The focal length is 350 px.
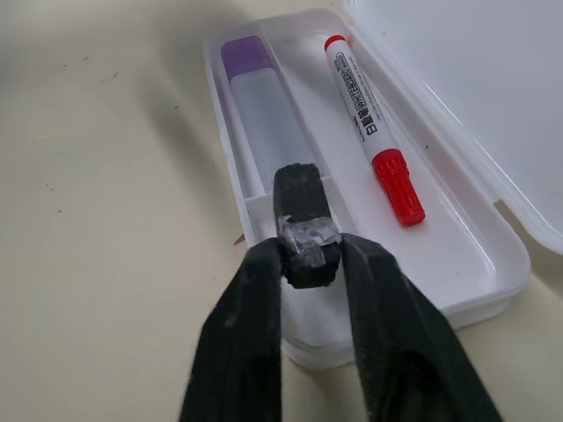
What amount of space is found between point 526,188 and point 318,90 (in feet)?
0.37

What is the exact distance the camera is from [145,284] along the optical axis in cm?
13.7

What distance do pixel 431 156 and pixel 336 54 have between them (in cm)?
8.4

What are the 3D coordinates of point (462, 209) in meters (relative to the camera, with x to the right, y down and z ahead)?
(0.073, -0.001, 0.136)

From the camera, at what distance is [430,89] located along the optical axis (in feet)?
0.52

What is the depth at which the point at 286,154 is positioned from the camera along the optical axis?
0.16 meters

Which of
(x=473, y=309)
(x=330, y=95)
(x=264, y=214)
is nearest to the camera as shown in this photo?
(x=473, y=309)

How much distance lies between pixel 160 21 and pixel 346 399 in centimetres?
27.8

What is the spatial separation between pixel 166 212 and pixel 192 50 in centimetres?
13.3

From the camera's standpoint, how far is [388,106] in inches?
6.85

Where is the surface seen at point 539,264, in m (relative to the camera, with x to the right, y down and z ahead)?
(0.094, 0.019, 0.123)

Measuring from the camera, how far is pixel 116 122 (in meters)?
0.20

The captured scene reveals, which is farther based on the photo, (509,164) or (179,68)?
(179,68)

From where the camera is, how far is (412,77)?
16.8 cm

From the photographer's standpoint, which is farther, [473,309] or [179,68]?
[179,68]

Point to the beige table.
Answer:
(105, 220)

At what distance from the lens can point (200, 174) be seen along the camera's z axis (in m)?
0.17

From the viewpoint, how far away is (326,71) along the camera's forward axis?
0.20 meters
